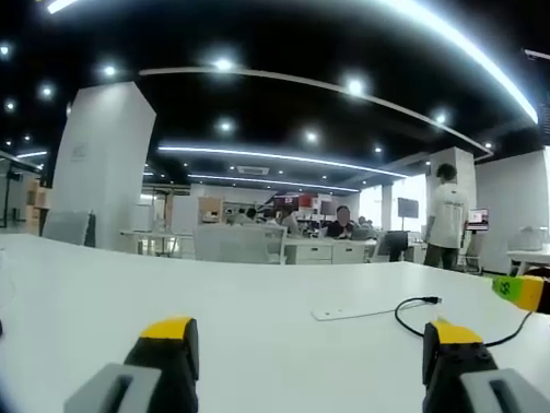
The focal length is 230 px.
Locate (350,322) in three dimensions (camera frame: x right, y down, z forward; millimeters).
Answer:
(138, 222, 381)

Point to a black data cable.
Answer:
[400, 320]

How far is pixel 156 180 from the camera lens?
18.622 ft

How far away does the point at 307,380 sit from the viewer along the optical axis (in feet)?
0.697

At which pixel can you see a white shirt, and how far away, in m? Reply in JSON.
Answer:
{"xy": [448, 228], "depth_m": 1.805}

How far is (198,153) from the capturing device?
523.2cm

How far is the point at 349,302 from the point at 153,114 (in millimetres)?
3599

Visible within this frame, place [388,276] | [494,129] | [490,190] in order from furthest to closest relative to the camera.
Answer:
[490,190] → [494,129] → [388,276]

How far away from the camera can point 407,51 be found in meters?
1.879

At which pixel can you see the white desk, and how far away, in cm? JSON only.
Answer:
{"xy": [268, 379], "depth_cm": 21.5}

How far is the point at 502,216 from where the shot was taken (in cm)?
301.7

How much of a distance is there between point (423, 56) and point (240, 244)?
2798mm

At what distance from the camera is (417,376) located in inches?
7.24

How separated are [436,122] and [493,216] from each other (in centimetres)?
269.4

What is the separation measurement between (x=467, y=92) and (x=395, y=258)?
102.66 inches

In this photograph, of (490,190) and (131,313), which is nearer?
(131,313)

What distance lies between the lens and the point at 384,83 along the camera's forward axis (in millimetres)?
2575

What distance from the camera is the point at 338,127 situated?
13.469ft

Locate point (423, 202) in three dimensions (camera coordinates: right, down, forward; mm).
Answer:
(3980, -122, 5291)

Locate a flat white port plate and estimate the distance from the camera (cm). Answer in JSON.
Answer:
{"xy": [336, 315], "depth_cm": 41.6}

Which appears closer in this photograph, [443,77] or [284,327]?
[284,327]

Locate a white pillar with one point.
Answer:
[104,166]
